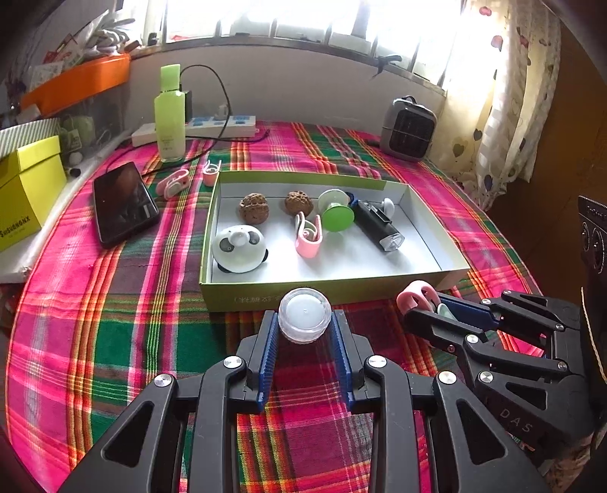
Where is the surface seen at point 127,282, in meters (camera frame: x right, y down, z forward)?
(-0.152, 0.021, 0.160)

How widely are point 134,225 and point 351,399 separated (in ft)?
0.786

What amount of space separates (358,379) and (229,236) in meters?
0.146

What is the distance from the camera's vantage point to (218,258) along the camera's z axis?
0.578ft

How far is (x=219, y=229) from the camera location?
214mm

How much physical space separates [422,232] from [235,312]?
230mm

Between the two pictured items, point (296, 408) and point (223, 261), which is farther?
point (223, 261)

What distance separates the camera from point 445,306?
0.128 meters

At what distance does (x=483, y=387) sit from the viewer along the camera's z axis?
0.224 ft

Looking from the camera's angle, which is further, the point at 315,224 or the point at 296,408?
the point at 315,224

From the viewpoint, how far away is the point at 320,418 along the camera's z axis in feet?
0.406

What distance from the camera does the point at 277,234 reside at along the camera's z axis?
0.732ft

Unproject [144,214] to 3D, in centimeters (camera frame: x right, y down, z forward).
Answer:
(-16.7, -4.6, 20.2)

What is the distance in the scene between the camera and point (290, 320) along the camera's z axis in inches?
4.41

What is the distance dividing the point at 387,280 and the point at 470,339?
3.14 inches

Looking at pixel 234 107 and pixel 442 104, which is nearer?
pixel 234 107

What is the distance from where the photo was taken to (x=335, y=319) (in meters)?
0.112

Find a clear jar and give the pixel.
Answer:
(304, 314)
